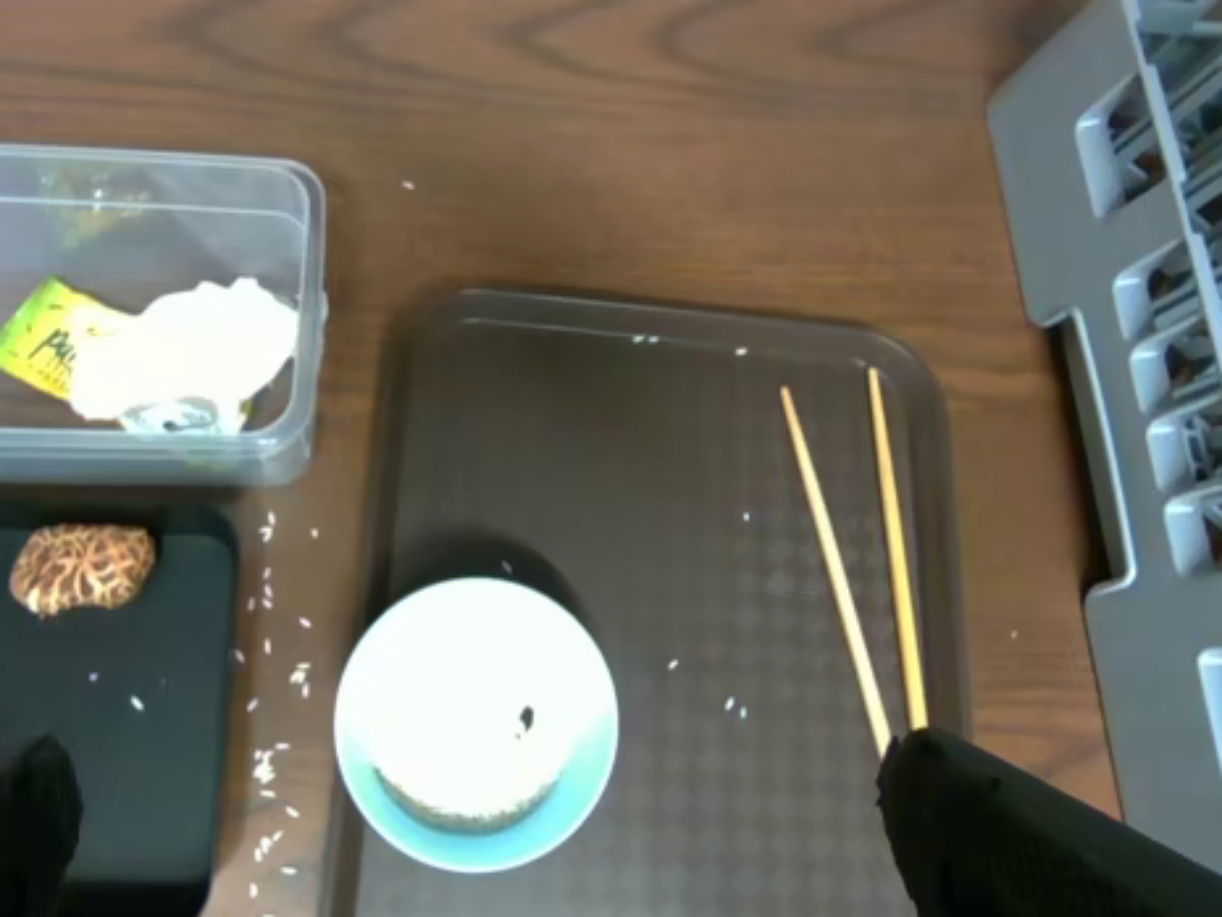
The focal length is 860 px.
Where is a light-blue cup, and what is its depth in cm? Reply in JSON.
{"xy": [469, 605], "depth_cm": 38.2}
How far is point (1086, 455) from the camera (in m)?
0.467
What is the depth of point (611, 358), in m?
0.461
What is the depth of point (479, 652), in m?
0.394
